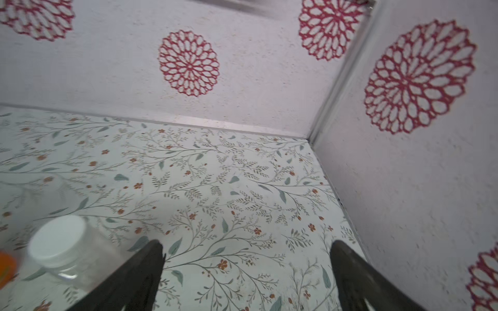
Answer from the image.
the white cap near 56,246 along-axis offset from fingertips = 4.6 cm.
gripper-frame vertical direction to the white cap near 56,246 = Down.
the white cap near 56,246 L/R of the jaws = Left.
